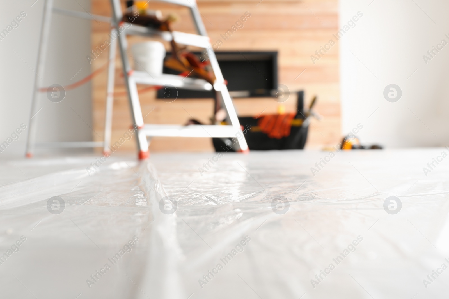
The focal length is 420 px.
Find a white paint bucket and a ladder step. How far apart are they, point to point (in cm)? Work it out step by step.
White paint bucket: pixel (148, 57), depth ≈ 192.3 cm
Ladder step: pixel (190, 131), depth ≈ 172.9 cm
Gap in the image plane ≈ 40.3 cm
Depth gap = 192.3 − 172.9 = 19.4 cm
Straight-line distance = √(gap in the image plane² + depth gap²) = √(40.3² + 19.4²) = 44.7 cm
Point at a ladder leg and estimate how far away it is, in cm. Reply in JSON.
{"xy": [220, 81], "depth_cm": 199.6}
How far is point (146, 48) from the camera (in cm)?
192.4
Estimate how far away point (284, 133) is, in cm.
296.5
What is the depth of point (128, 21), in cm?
180.7
